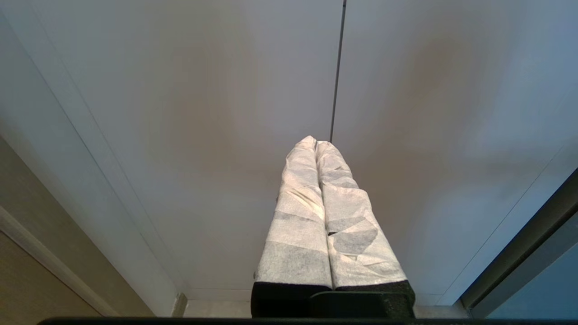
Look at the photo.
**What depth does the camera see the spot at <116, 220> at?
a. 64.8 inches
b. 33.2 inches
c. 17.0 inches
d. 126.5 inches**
b

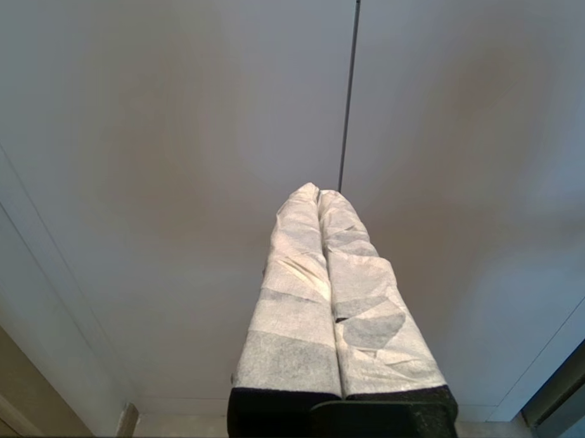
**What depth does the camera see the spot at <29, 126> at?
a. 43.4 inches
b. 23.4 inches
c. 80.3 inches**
b

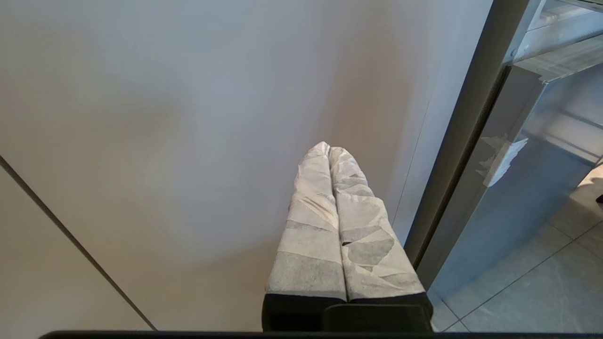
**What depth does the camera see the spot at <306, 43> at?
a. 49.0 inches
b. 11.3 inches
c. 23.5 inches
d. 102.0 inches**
b

